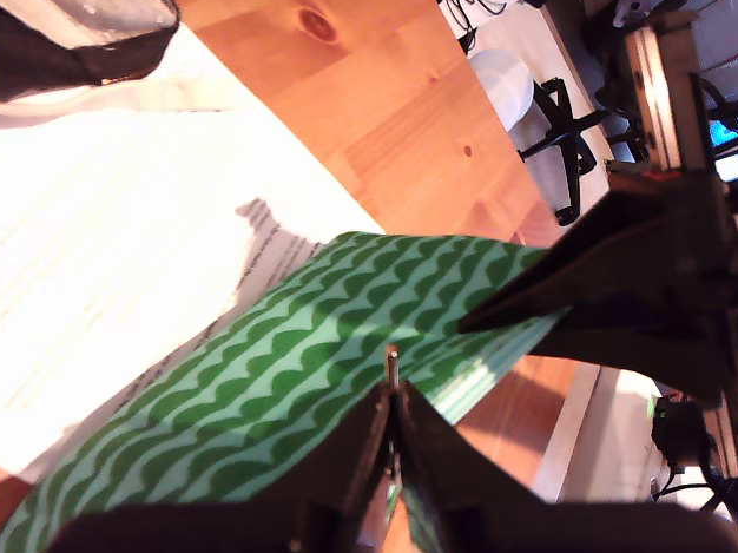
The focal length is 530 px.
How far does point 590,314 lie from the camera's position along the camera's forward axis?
0.644 feet

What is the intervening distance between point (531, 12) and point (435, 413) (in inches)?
110.18

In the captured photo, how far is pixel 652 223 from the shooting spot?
0.538ft

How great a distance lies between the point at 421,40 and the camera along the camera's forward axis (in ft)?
1.40

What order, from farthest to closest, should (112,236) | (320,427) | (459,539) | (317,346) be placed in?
(112,236), (317,346), (320,427), (459,539)

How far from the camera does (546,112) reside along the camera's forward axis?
7.407 ft

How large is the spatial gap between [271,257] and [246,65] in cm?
11.1

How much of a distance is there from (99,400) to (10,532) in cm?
5.3

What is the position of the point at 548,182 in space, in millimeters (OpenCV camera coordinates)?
(760, -399, 2257)

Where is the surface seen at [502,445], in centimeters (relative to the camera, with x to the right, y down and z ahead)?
(9.5, 12.0, 37.8)

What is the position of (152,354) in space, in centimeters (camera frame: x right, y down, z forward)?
(-9.2, 3.3, 22.9)

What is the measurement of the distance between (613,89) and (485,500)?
210.5 cm

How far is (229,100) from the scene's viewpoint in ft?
0.94

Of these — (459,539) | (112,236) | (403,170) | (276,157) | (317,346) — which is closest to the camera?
(459,539)

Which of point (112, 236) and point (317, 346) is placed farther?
point (112, 236)

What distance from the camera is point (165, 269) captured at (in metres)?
0.24

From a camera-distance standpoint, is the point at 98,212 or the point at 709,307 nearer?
the point at 709,307

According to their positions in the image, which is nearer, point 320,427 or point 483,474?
point 483,474

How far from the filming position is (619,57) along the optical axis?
1.86 meters

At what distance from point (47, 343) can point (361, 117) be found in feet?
0.76

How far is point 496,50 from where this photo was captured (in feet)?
5.73

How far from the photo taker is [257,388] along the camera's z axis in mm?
190

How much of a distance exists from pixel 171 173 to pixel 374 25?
21.3 centimetres
